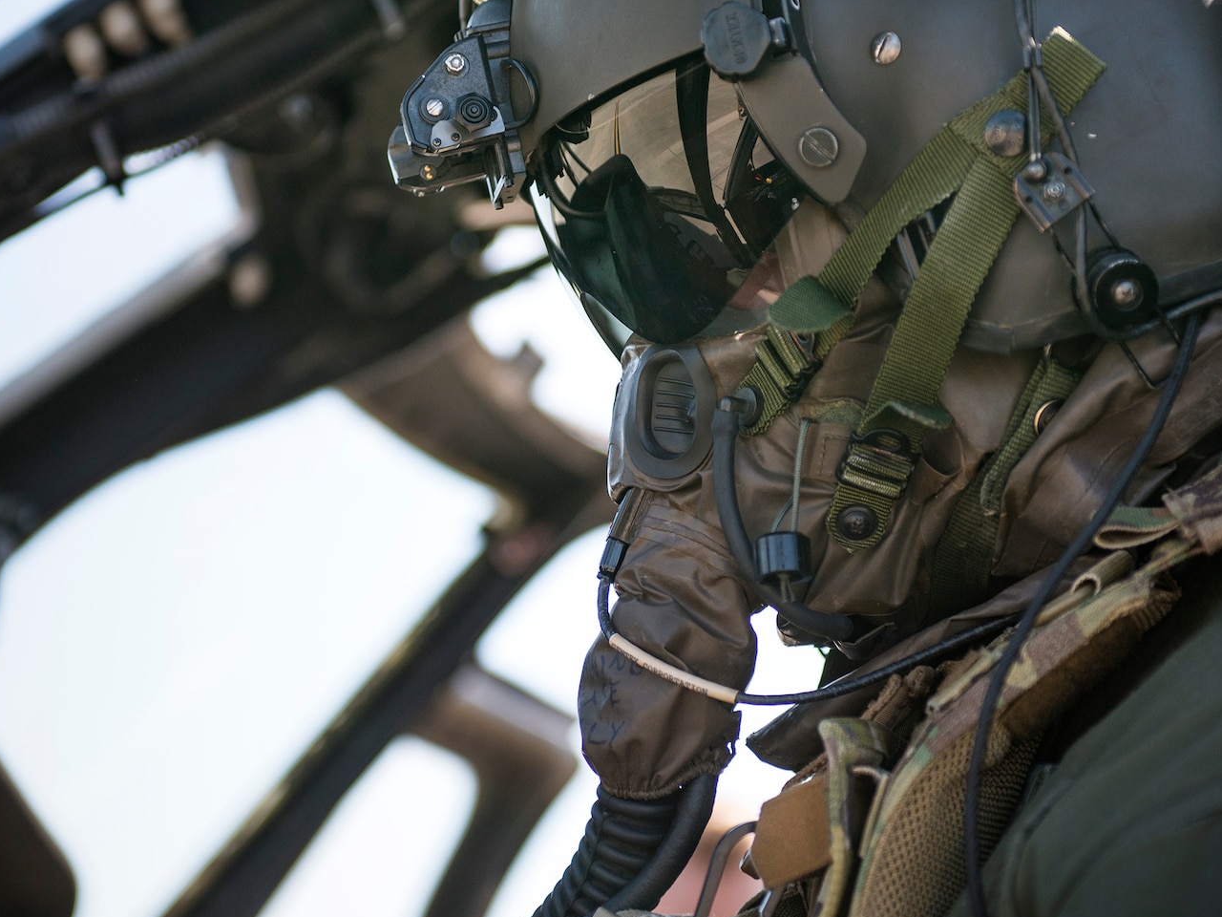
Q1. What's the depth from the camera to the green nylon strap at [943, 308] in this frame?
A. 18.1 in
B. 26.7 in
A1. B

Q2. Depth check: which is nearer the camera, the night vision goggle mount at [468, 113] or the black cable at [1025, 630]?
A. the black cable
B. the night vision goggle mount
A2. A

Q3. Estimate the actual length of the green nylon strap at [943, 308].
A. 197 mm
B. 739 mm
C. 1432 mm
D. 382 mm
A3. A

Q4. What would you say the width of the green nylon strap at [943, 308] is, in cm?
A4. 2.2 cm.

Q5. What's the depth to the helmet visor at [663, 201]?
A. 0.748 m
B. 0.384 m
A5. A

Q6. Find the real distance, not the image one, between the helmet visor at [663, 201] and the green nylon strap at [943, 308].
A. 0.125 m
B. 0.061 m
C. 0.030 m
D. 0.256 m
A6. A

